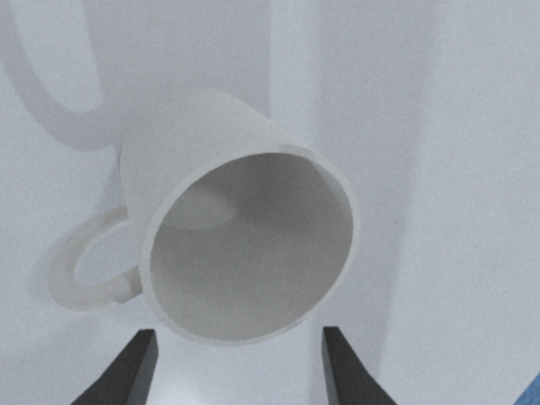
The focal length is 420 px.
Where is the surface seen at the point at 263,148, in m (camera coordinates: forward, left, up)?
(0.131, 0.002, 0.017)

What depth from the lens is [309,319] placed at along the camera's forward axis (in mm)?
311

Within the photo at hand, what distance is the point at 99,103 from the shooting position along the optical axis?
0.20m

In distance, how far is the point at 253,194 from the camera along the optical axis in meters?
0.24

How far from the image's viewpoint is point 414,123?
0.889ft

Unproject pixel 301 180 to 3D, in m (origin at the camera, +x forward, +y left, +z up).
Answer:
(0.197, -0.015, 0.010)

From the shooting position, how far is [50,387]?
9.90 inches

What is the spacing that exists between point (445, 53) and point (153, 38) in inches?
6.98

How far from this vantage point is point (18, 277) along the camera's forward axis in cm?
21.7

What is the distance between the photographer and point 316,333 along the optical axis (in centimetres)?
32.0

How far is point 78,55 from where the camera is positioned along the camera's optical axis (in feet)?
0.61

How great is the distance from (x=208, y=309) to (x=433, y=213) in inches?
8.18

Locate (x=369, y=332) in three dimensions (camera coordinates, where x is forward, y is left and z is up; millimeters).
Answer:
(344, -82, -107)

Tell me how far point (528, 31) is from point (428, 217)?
0.466 feet

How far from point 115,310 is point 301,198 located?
13.2 centimetres

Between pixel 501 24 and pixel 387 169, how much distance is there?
0.12 meters

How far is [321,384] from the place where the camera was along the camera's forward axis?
0.35 meters
